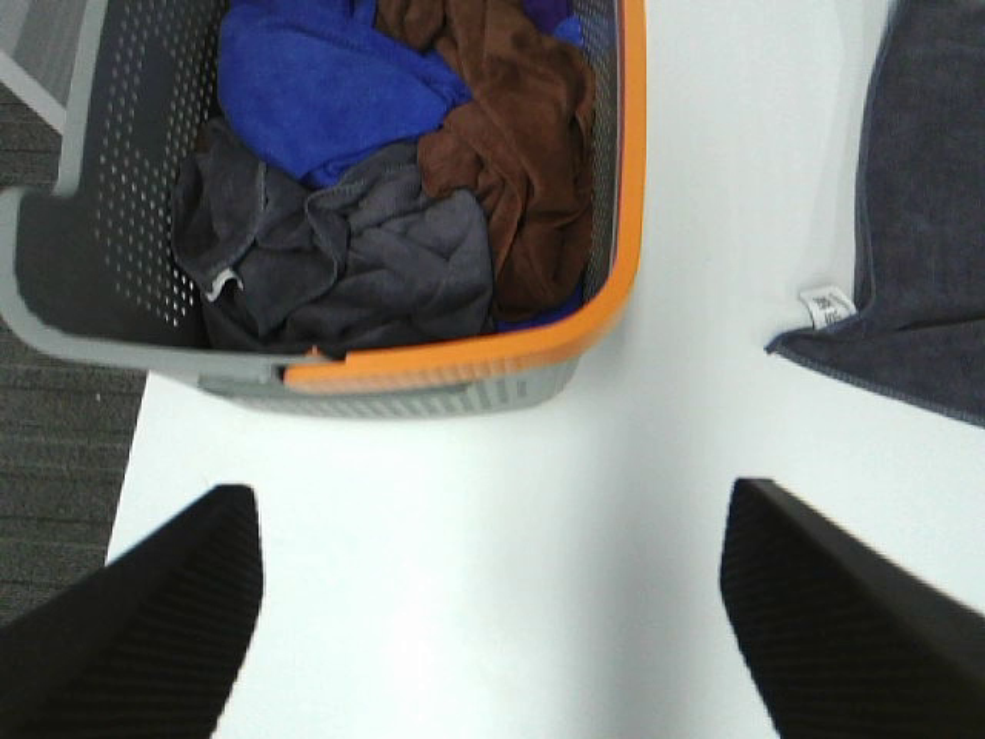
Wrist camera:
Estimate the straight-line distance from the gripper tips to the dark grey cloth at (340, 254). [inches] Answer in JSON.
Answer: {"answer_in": 13.3}
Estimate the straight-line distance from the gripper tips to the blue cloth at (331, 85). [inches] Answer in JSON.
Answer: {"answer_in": 16.2}
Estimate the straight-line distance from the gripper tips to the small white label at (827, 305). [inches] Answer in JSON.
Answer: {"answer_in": 16.1}
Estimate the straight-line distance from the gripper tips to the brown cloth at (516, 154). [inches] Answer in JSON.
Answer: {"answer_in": 13.5}
